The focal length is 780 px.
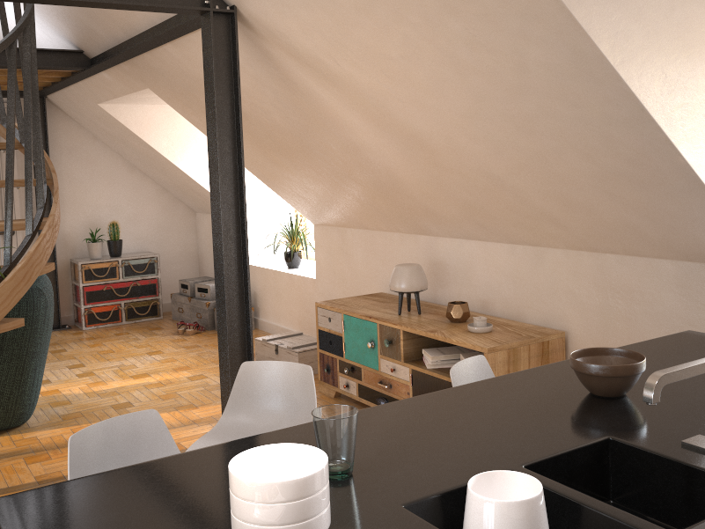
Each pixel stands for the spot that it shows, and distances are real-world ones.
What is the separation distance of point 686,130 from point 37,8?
178 inches

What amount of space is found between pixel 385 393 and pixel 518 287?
3.38 feet

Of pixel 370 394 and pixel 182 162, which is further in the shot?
pixel 182 162

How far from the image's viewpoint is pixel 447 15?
2.90 m

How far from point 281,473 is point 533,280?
316 centimetres

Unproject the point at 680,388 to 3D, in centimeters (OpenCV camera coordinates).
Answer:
(94, 35, 225)

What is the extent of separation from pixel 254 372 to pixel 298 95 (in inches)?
75.5

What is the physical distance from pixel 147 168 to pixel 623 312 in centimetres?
562

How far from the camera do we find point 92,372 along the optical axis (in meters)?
6.26

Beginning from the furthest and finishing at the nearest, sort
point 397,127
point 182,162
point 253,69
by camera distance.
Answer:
point 182,162
point 253,69
point 397,127

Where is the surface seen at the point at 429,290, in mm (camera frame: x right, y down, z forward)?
(519, 171, 5296)

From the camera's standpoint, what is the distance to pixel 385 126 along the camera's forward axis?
4073 millimetres

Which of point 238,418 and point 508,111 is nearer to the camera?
point 238,418

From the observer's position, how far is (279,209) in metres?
7.98

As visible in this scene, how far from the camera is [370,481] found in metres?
1.70

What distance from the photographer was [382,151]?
4.39m

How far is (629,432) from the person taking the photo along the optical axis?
6.31 feet

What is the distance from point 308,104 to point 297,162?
103 centimetres

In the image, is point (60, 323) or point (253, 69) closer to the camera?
point (253, 69)

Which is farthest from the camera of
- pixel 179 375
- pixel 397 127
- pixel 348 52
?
pixel 179 375

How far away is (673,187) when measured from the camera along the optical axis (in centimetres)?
312

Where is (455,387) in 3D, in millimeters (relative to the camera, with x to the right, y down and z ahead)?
(307, 366, 2348)

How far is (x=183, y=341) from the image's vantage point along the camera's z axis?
23.8 ft
